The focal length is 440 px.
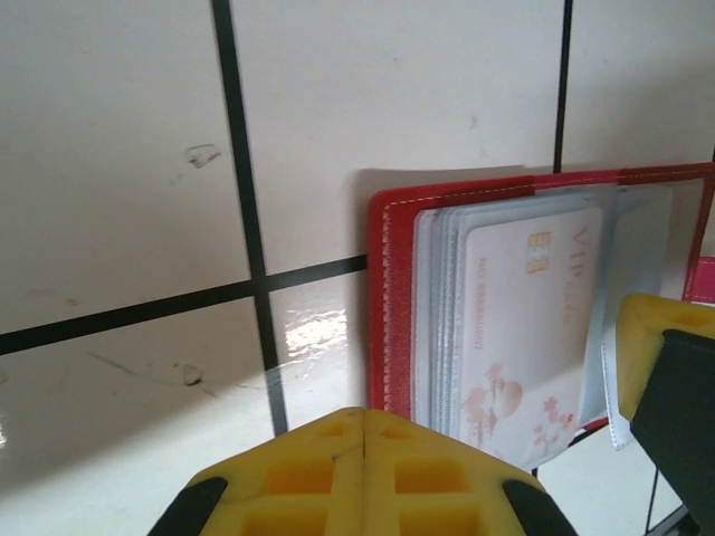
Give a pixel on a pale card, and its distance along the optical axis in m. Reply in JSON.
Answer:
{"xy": [525, 318], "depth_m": 0.129}

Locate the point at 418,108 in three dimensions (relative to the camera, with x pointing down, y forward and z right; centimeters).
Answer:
(-4.0, 11.0, 1.6)

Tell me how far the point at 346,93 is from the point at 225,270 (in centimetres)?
4.8

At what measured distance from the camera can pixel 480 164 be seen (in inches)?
4.90

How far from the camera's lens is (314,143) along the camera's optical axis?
99 millimetres

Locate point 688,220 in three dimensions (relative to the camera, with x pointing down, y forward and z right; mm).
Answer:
(-19, 170, 130)

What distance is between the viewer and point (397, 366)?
11.8cm

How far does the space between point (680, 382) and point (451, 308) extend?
0.061 meters

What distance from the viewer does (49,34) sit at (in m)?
0.073

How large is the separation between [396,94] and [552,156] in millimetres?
61

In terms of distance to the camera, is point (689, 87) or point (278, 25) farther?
point (689, 87)

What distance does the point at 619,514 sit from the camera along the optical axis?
226 millimetres

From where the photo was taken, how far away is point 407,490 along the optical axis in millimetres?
71

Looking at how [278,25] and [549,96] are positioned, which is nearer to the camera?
[278,25]

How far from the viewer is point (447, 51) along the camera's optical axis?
0.110 metres

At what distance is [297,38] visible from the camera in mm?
92

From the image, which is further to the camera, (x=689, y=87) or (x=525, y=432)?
(x=689, y=87)
